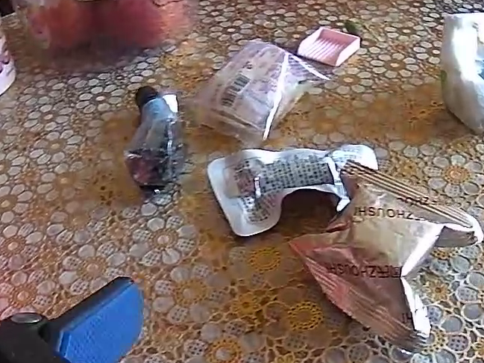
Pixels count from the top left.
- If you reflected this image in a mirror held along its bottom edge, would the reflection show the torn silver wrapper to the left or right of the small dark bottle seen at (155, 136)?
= right
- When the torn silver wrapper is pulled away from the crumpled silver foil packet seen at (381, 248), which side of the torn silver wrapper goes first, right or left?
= left
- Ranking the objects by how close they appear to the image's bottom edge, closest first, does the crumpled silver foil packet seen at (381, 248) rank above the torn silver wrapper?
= yes
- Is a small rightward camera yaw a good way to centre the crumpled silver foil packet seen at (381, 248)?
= yes
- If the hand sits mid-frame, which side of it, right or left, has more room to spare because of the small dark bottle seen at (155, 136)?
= right
